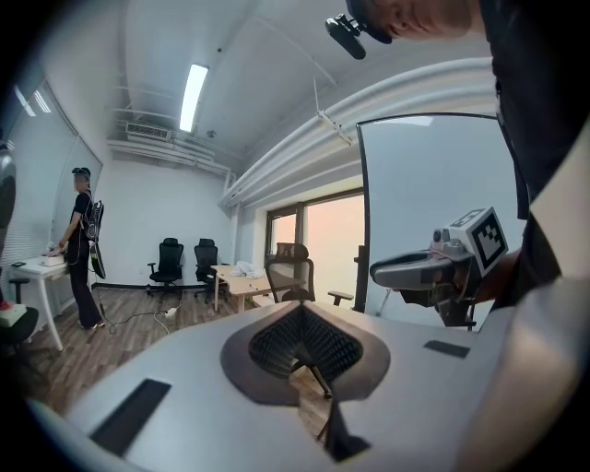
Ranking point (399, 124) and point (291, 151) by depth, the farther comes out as point (291, 151).
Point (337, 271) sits 1.6 metres from the camera.
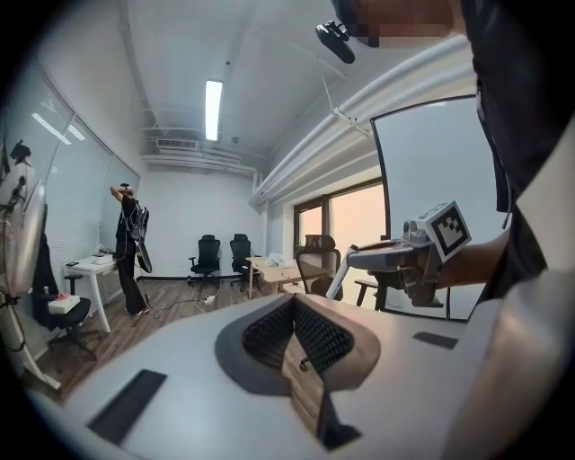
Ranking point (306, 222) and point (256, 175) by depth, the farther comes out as point (256, 175).
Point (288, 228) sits 2.7 metres from the camera.
